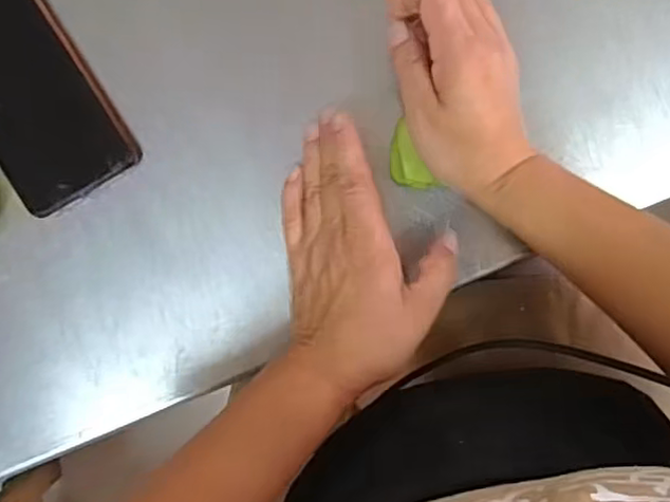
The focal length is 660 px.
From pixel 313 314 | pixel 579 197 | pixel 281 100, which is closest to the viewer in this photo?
pixel 579 197

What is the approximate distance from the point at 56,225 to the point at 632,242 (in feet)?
1.165

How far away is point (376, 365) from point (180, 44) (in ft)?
0.797

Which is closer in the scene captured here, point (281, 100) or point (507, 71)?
point (507, 71)

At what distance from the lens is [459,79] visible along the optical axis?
0.348 metres

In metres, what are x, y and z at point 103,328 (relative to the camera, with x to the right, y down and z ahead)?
(-0.144, 0.048, 0.468)

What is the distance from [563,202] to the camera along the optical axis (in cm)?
34.4

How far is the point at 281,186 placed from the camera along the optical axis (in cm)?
44.2

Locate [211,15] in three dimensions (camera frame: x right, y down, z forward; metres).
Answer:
(-0.076, -0.155, 0.445)

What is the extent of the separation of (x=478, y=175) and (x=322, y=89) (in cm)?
13.2

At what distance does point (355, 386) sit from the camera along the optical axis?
1.241ft

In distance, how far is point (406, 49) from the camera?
0.373m

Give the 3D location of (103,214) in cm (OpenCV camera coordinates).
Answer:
(-14.3, -2.6, 46.2)

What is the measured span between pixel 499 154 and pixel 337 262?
4.45 inches

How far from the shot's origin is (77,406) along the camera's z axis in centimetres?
47.2

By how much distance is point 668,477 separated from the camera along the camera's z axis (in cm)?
24.0

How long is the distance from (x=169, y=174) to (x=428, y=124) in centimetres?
18.1

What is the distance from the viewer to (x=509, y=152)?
362mm

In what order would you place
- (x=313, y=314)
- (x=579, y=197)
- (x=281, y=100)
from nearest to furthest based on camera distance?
(x=579, y=197), (x=313, y=314), (x=281, y=100)

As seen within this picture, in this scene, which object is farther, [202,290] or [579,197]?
[202,290]

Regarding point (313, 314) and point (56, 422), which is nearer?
point (313, 314)

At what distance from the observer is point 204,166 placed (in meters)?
0.452

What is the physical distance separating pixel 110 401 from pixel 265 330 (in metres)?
0.109
